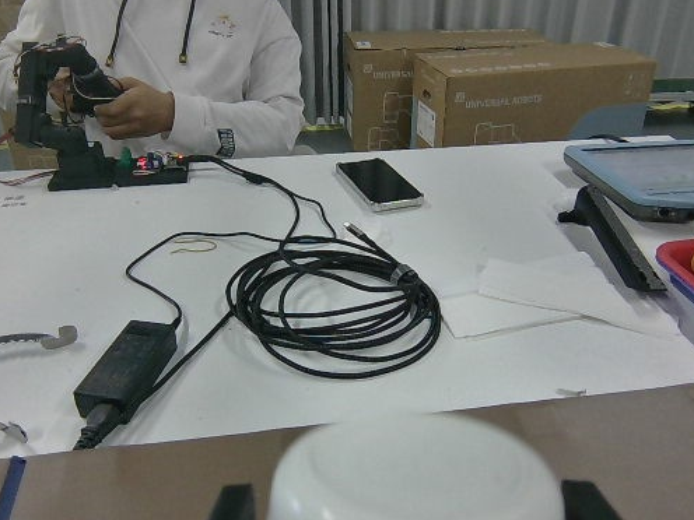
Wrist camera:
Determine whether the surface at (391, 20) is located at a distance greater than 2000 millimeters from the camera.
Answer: yes
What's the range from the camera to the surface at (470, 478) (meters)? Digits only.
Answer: 0.15
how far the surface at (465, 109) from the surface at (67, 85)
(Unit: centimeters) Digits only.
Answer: 177
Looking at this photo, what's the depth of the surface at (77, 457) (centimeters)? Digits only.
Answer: 42
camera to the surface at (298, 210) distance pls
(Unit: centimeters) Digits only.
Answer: 89
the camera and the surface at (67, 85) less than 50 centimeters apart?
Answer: no
